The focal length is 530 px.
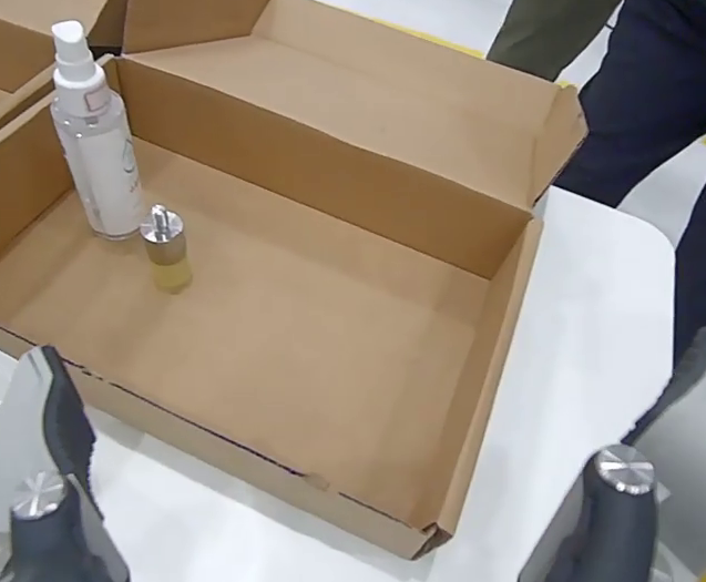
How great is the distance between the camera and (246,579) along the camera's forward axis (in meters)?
0.259

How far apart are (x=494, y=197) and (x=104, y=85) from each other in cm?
24.3

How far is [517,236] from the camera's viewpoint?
361mm

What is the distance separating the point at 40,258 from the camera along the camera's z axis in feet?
1.162

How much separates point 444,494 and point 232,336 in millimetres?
170

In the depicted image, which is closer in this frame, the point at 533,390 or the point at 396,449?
the point at 396,449

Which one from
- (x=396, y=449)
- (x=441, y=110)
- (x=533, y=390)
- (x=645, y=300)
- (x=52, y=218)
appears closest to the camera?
(x=396, y=449)

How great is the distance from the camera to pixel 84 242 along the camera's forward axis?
367 millimetres

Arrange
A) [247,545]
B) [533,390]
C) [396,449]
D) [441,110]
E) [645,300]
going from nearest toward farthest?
[247,545] → [396,449] → [533,390] → [645,300] → [441,110]

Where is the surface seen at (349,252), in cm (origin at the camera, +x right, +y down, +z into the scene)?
(-0.5, -2.9, 39.3)

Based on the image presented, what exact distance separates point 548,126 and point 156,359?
379mm

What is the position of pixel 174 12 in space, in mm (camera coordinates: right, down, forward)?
(-146, -225, 428)

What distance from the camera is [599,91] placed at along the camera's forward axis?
0.665m

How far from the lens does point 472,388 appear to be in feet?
0.955

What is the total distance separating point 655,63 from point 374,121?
0.394 metres

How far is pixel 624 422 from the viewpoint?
33.9 centimetres

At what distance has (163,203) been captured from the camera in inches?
15.65

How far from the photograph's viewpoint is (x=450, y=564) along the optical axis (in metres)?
0.274

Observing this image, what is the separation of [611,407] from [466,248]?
0.481 ft

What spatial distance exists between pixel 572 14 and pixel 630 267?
0.736 metres

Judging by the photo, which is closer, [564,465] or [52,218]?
[564,465]

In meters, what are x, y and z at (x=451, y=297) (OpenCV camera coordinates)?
(0.068, 0.004, 0.380)
